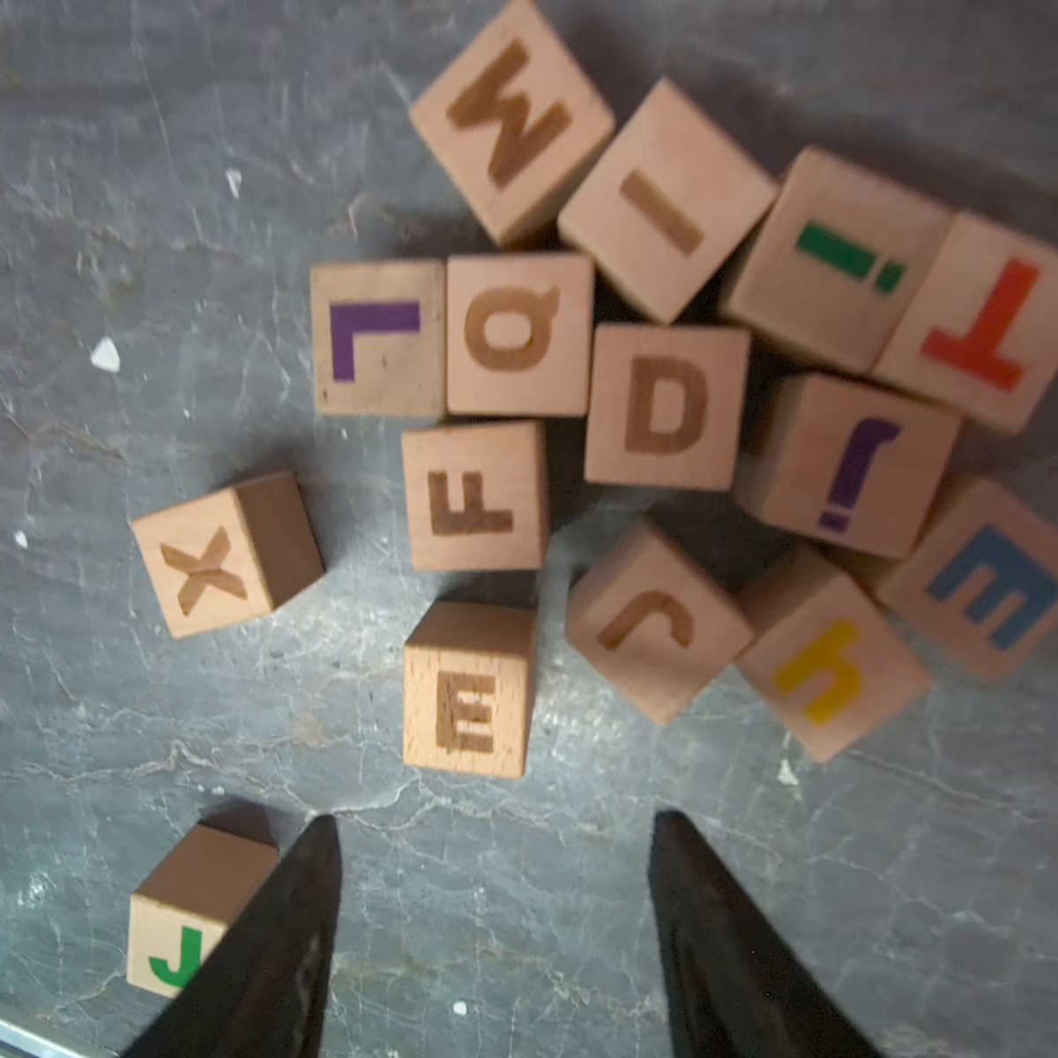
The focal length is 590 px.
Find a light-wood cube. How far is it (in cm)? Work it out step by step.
Position in the image: (674, 196)
Endpoints: (604, 153), (727, 257)
Span in pixels = √((727 − 604)² + (257 − 153)²) = 161 px
Physical span ≈ 3.1 cm
Distance = focal length × physical span ÷ span in pixels = 590 × 3.1 ÷ 161 = 11.4 cm
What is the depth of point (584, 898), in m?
0.18
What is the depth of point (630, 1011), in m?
0.18
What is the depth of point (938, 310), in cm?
11.2
